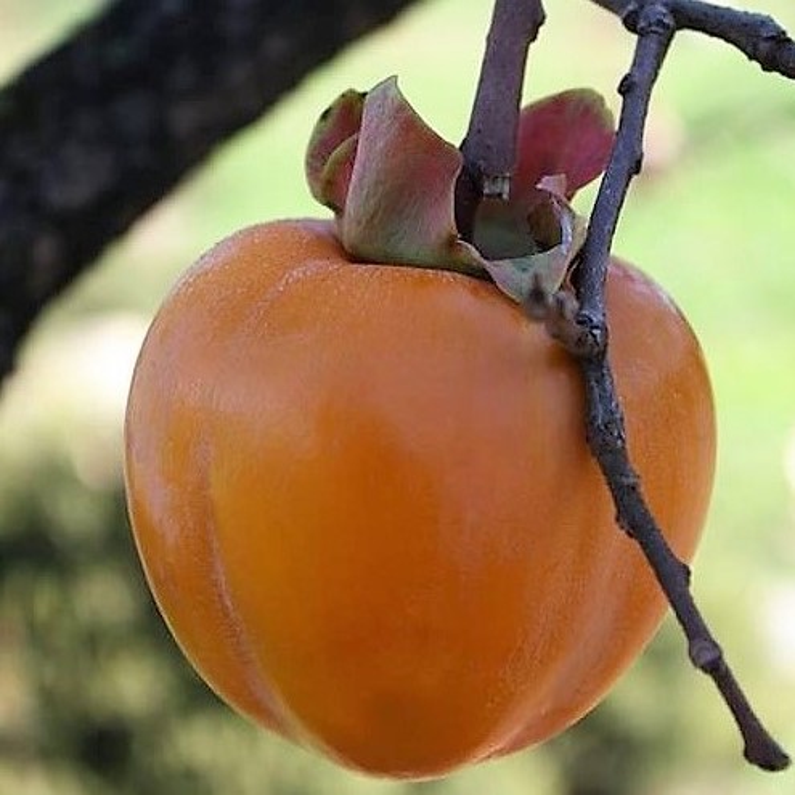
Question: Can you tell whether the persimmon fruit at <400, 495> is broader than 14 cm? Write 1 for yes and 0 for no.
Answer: 0

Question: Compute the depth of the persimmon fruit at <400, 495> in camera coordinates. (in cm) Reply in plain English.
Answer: 37.2 cm, roughly.

